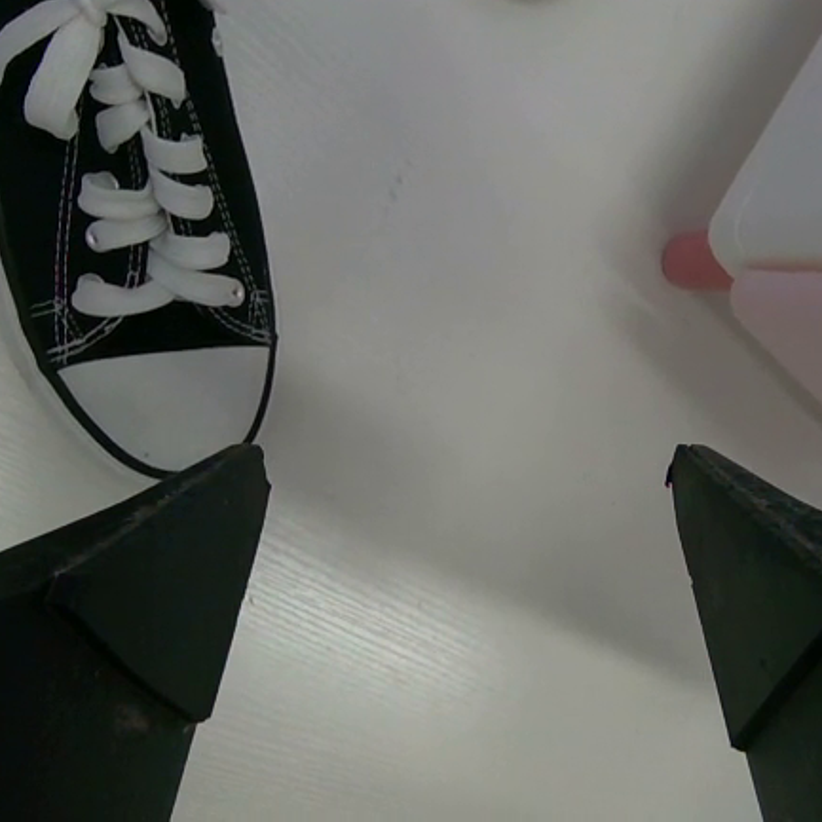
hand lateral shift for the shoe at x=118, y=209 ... Left 11 cm
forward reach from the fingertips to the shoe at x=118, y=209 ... 10 cm
